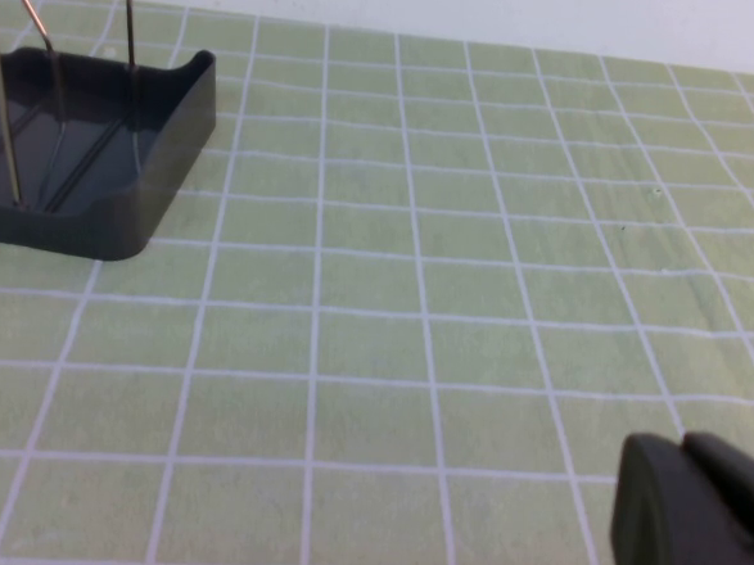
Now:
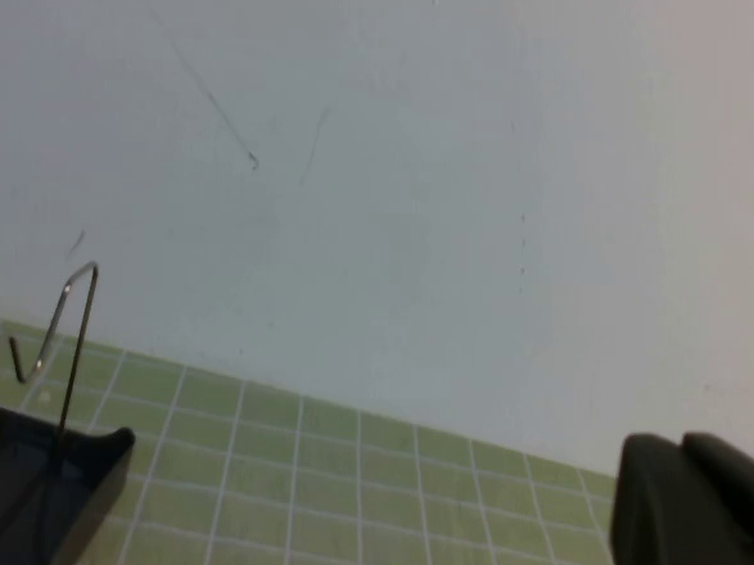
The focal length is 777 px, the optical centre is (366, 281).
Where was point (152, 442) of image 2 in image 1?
[237, 84]
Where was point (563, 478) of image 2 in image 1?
[715, 82]
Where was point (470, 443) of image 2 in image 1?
[600, 61]
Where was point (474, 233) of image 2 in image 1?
out of view
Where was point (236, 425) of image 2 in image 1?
[327, 65]
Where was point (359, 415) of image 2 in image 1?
[464, 46]
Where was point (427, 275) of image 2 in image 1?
out of view
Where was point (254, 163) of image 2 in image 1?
out of view
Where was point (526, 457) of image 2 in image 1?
[668, 67]
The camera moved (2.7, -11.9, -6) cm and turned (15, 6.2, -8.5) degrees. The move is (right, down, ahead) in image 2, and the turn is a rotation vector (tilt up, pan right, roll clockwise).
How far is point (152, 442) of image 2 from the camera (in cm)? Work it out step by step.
In image 1: (237, 84)
Lens distortion: small
Without the rotation = (237, 84) rotated by (-15, -6.2, 8.5) degrees = (170, 266)
Parallax in y = 266 - 442 = -176 px
Pixels from centre = 266 - 281 = -15 px
Depth = (focal length * move down - pixels from centre * move ahead) / parallax = (777 * (-11.9) - (-15) * (-6)) / (-176) = (-9246.3 - 90) / (-176) = -9336.3 / (-176) = 53.0 cm
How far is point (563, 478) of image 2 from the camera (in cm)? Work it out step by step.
In image 1: (715, 82)
Lens distortion: small
Without the rotation = (715, 82) rotated by (-15, -6.2, 8.5) degrees = (621, 337)
Parallax in y = 337 - 478 = -141 px
Pixels from centre = 337 - 281 = 56 px
Depth = (focal length * move down - pixels from centre * move ahead) / parallax = (777 * (-11.9) - 56 * (-6)) / (-141) = (-9246.3 - (-336)) / (-141) = -8910.3 / (-141) = 63.2 cm
